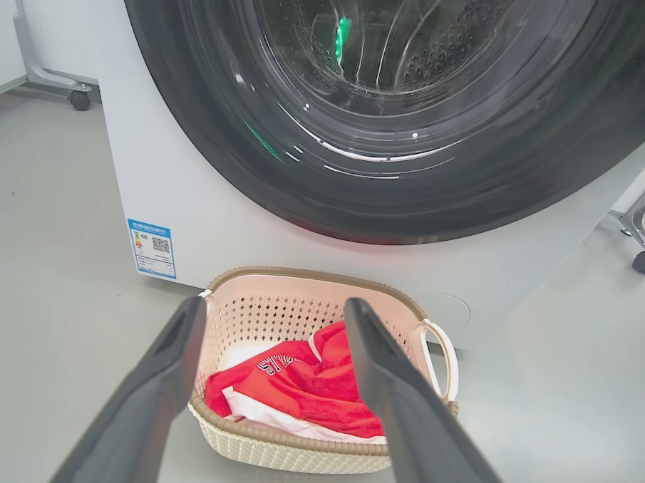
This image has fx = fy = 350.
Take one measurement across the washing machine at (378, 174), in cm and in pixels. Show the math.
Actual size ≈ 52.3 cm
Edges: (117, 174), (639, 174)
Size in pixels = 639 - 117 = 522 px
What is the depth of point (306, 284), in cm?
41.6
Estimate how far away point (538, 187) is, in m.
0.285
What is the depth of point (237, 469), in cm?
35.0
